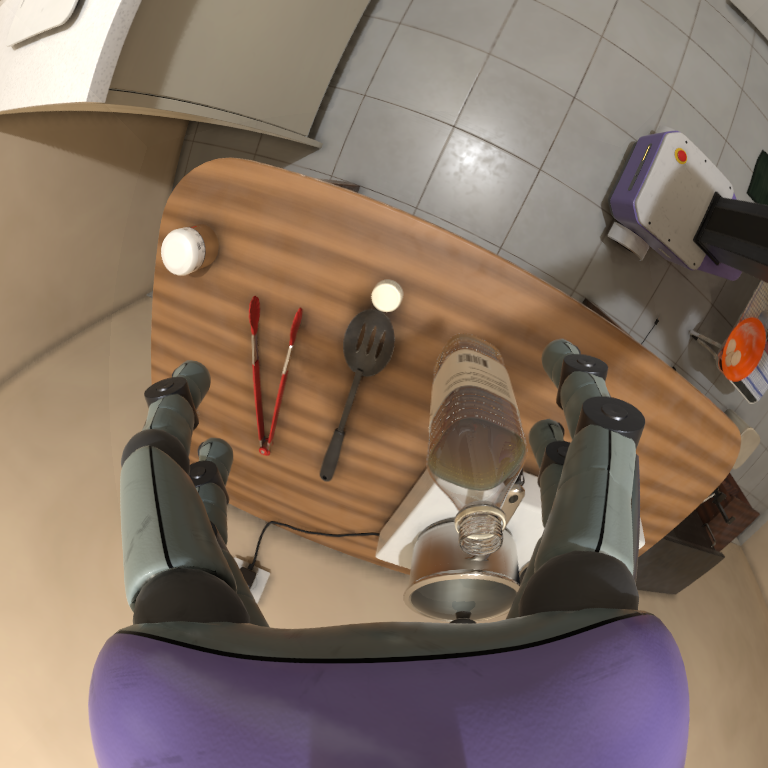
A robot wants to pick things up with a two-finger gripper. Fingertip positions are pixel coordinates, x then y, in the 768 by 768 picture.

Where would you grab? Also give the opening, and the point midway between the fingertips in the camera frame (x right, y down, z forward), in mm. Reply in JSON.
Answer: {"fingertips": [[246, 381], [275, 387]], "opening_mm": 51, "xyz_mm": [-188, 0, 512]}

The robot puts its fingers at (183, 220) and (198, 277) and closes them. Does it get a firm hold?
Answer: Yes

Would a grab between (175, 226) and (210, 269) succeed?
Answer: Yes

